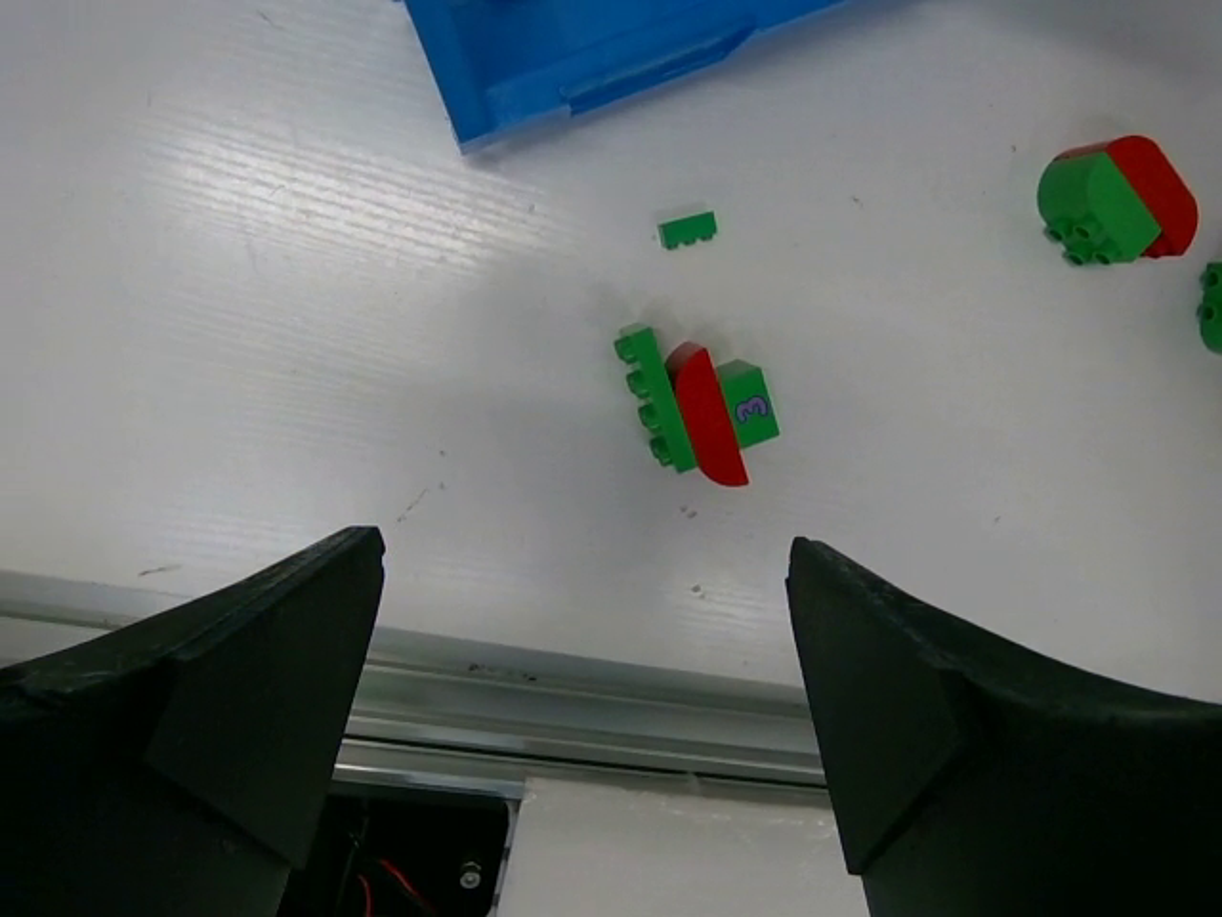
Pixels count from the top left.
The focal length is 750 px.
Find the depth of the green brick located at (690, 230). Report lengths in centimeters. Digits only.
32.3
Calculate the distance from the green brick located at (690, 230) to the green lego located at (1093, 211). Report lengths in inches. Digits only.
6.8
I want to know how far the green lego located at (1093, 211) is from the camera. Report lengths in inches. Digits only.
12.6
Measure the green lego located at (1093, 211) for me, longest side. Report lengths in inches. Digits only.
2.2
